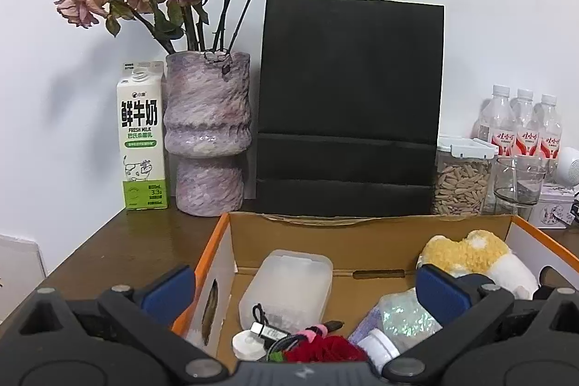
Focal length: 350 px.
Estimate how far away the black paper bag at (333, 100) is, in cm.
49.0
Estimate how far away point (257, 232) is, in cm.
34.8
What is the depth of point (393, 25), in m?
0.43
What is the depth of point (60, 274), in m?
0.32
